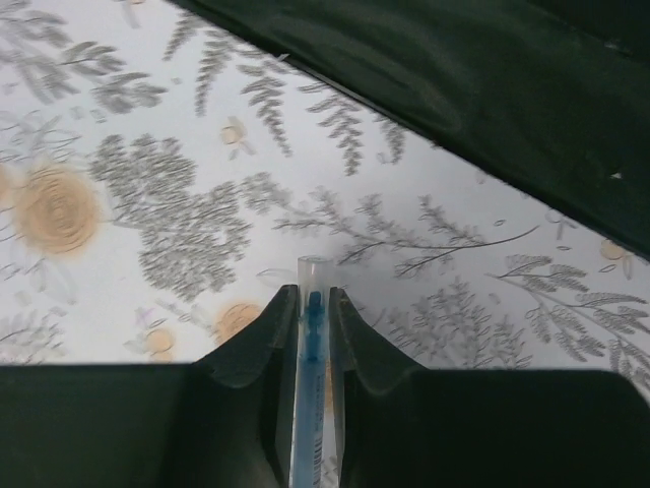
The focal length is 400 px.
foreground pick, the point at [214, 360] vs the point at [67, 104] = the point at [214, 360]
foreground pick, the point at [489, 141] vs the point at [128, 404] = the point at [128, 404]
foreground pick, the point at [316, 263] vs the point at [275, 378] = the point at [275, 378]
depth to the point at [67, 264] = 18.8 centimetres
